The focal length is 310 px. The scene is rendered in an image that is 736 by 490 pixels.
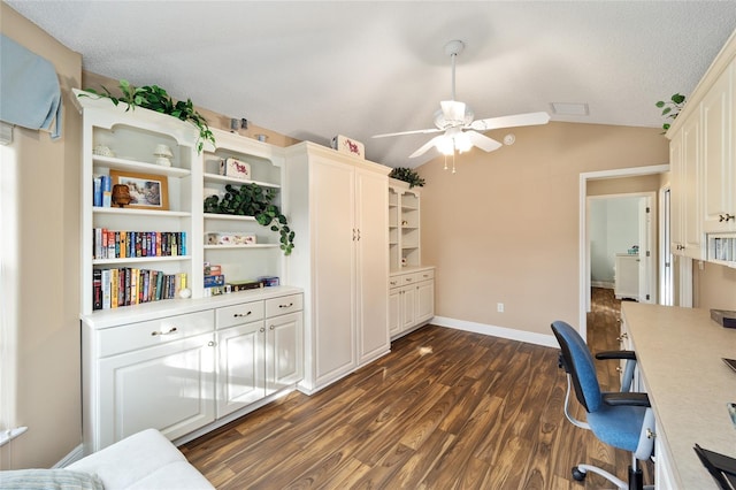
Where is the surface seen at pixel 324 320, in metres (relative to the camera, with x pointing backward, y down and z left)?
(-2.79, 0.69, 0.39)

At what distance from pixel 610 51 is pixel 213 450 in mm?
3702

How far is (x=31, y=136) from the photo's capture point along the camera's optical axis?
1.56 metres

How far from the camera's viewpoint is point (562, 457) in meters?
1.88

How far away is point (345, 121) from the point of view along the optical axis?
3.17 meters

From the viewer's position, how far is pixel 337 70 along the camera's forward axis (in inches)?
95.0

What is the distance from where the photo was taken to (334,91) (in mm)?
2682

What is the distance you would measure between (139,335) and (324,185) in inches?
68.0

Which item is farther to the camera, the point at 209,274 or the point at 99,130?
the point at 209,274

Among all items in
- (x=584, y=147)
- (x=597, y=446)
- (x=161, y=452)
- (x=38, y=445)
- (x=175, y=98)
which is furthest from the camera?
(x=584, y=147)

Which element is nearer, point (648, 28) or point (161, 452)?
point (161, 452)

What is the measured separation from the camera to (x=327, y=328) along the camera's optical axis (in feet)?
9.23

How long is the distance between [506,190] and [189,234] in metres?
3.67

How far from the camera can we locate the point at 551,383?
2.82 metres

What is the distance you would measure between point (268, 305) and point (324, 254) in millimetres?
658

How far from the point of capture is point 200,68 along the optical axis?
7.04 ft

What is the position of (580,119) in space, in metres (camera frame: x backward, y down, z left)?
(-3.35, -1.38, -2.32)

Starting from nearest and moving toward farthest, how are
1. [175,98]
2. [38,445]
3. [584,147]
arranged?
[38,445] < [175,98] < [584,147]

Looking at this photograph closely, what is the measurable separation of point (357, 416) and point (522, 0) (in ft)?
9.64

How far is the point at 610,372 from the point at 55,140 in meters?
4.70

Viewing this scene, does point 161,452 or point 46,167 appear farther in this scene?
point 46,167

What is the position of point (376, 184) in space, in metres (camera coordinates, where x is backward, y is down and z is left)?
(-3.35, -0.66, -0.09)

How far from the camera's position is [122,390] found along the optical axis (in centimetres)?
172
